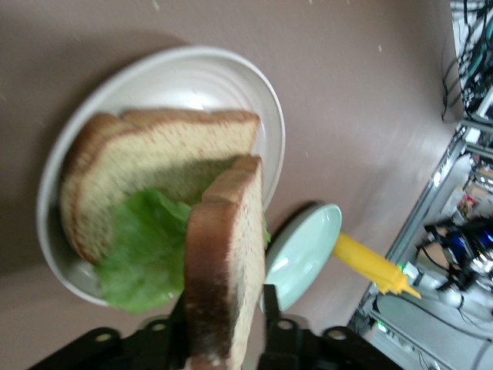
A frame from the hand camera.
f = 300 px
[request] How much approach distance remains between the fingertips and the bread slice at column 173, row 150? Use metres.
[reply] 0.038 m
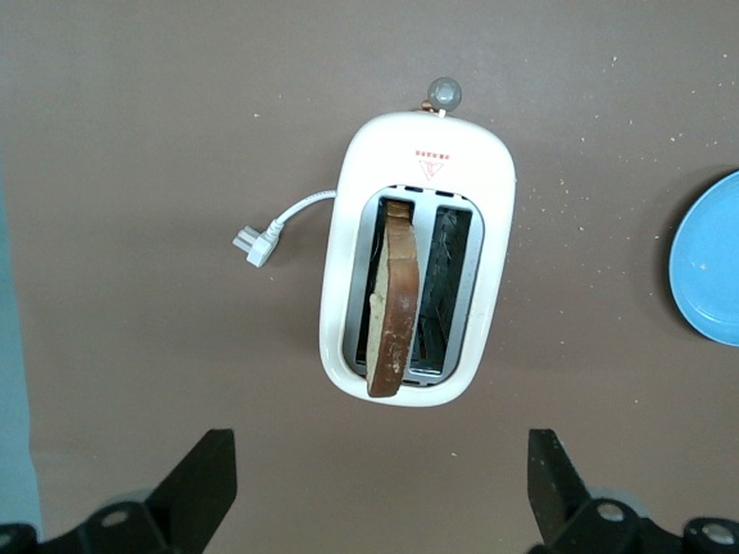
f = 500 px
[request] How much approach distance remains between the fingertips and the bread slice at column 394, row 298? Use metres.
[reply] 0.126 m
